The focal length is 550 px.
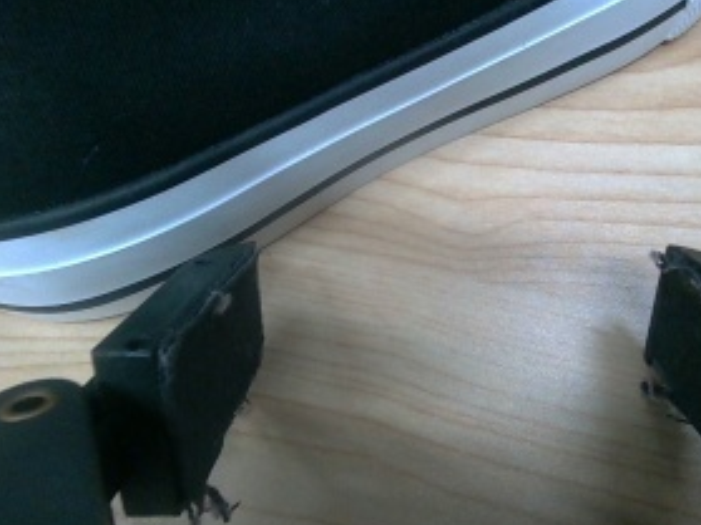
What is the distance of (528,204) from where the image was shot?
118mm

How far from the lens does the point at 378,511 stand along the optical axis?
0.307 ft

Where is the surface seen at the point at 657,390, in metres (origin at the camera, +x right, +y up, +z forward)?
(0.057, -0.024, 0.097)

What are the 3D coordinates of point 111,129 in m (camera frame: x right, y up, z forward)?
(-0.035, 0.019, 0.083)

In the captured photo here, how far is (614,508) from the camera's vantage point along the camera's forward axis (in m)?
0.090

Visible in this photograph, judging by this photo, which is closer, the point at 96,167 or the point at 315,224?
the point at 96,167

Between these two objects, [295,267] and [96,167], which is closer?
[96,167]

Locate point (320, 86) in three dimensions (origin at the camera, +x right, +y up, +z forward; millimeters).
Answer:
(-5, 31, 95)

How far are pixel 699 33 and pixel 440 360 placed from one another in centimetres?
11.6

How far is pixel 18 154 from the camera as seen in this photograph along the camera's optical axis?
8.0cm

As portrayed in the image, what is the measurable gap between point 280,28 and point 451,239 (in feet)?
0.179

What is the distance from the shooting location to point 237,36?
8.2cm

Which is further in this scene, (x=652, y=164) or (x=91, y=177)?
(x=652, y=164)

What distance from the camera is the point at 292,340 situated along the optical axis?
109 mm

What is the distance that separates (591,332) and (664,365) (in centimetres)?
2.1

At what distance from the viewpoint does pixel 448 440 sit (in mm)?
98

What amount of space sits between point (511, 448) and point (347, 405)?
0.100ft

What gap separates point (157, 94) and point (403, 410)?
0.067 meters

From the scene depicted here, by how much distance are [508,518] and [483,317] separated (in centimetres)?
3.6

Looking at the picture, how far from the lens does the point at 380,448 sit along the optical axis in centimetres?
9.8

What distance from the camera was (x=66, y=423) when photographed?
57 mm
